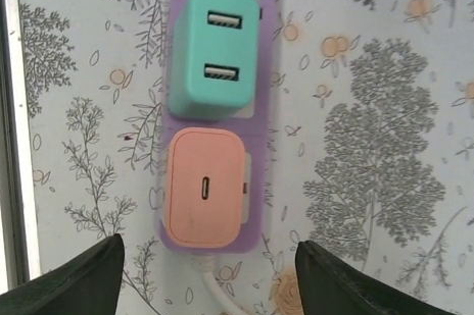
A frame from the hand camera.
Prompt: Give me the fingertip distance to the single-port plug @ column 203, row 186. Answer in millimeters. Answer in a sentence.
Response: The single-port plug @ column 203, row 186 sits 24 millimeters from the gripper's fingertips.

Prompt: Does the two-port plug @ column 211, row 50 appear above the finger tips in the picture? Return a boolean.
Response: True.

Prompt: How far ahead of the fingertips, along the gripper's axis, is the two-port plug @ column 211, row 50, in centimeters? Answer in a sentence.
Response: Counting only the direction the gripper points, the two-port plug @ column 211, row 50 is ahead of the jaw tips by 4 centimeters.

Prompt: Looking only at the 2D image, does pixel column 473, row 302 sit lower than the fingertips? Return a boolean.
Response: True.

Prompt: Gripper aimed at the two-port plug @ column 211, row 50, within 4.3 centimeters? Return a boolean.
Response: false

